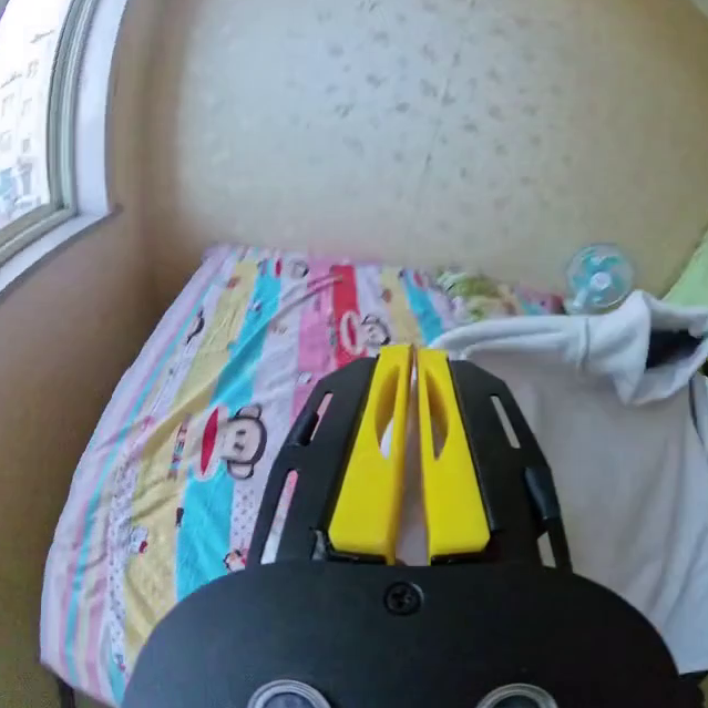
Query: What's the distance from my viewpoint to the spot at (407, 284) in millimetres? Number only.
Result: 1274
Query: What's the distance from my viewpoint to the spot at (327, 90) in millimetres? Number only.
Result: 955
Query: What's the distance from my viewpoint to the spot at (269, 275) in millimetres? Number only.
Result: 1191
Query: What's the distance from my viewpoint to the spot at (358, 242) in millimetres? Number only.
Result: 1339
